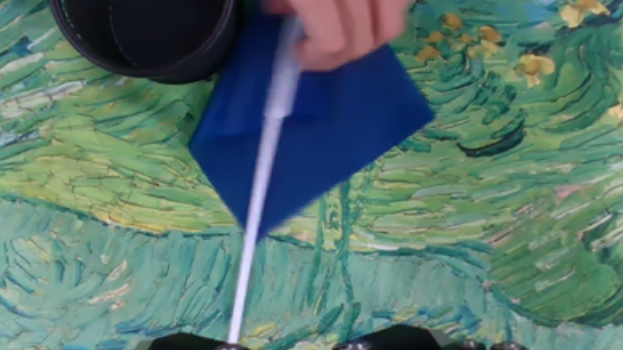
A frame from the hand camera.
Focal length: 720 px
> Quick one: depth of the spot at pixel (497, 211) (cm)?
Looks like 43.9 cm.
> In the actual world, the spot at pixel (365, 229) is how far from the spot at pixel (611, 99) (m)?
About 0.167 m.
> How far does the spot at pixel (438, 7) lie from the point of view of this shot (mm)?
I'd say 432 mm.
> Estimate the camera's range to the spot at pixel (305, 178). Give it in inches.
That's 16.6 in.
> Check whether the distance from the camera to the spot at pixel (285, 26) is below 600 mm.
Yep.
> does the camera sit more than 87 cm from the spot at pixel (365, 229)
Nope.
